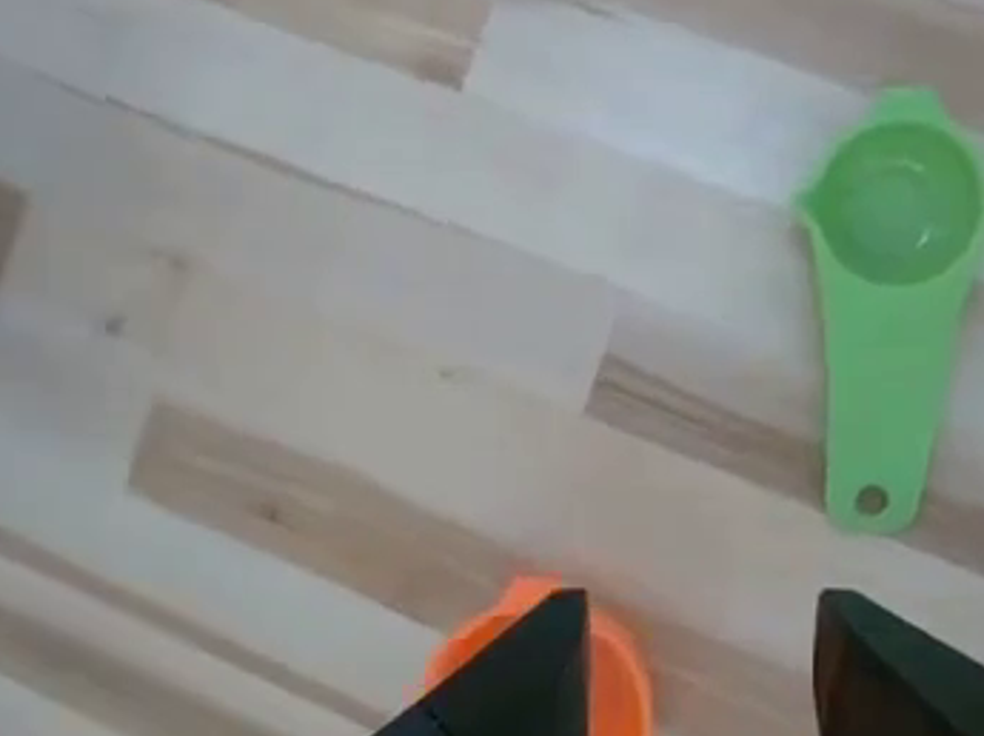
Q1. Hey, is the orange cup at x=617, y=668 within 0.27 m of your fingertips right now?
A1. Yes.

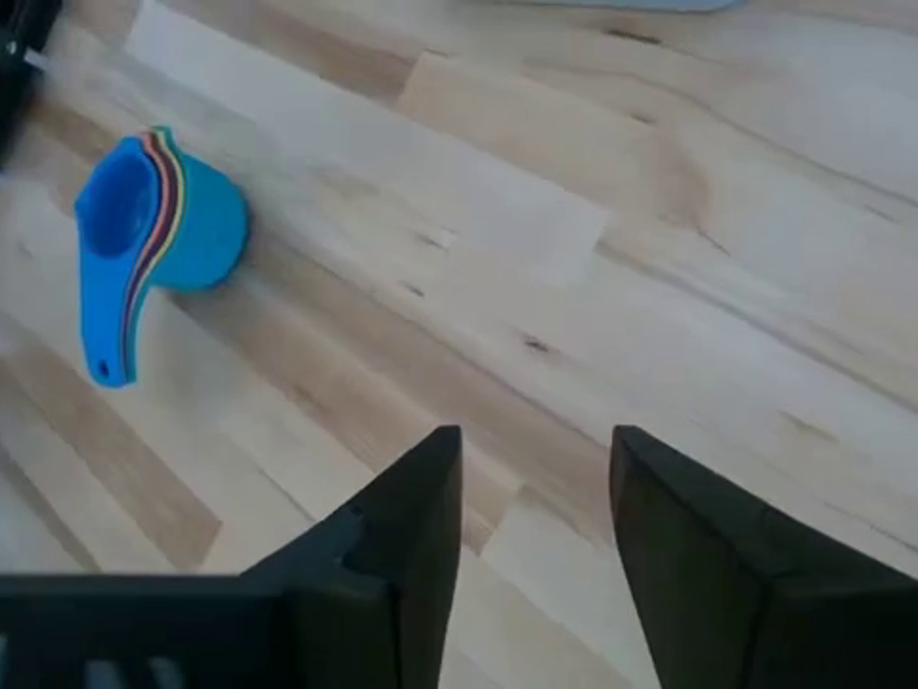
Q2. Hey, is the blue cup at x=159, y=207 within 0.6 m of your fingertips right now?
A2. Yes.

